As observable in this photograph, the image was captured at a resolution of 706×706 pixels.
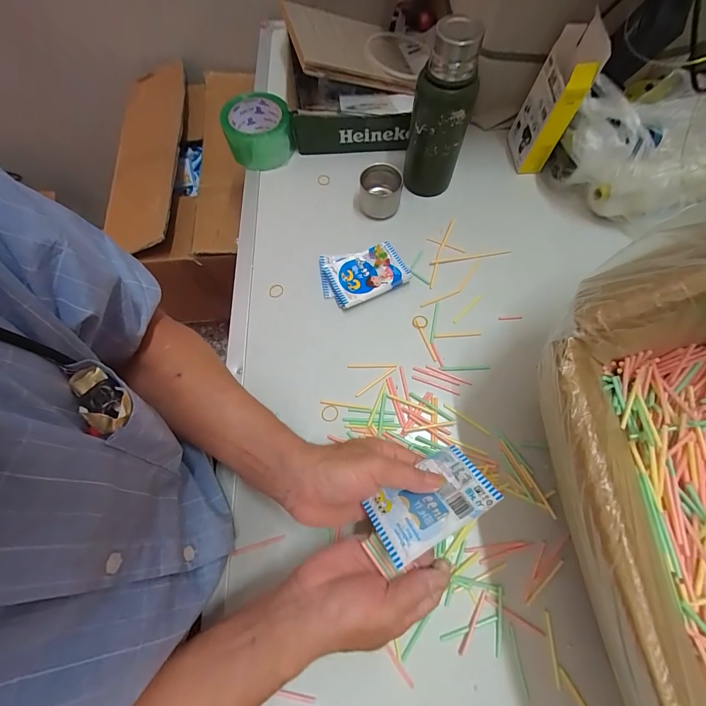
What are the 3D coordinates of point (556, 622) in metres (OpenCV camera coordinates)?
(0.203, 0.269, 0.346)

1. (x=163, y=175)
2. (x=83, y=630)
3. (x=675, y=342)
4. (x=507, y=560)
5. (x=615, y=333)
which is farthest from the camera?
(x=163, y=175)

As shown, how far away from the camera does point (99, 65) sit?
884 mm

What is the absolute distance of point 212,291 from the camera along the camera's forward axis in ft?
2.353

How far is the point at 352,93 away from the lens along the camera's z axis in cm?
58.7

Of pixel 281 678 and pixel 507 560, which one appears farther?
pixel 507 560

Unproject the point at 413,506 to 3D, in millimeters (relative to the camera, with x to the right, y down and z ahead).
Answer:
(52, 131, 296)

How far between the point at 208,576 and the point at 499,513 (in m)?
0.298

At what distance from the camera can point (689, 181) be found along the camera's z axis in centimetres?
47.9

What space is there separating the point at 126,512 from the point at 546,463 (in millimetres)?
410

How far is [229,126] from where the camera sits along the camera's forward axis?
0.527 meters

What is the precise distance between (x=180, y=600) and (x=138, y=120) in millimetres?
1176

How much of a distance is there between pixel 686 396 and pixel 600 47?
502mm

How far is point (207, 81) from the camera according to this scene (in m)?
0.808

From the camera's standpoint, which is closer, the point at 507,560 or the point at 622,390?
the point at 622,390

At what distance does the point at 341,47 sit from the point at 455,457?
725mm

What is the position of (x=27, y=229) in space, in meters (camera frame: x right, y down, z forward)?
(-0.184, -0.070, 0.196)

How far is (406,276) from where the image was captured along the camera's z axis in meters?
0.481

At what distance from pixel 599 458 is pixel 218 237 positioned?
67.1 cm

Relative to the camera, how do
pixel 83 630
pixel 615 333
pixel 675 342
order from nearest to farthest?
1. pixel 83 630
2. pixel 615 333
3. pixel 675 342

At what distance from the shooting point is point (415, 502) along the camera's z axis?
299 millimetres

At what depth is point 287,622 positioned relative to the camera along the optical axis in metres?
0.265

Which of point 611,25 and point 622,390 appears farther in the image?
point 611,25
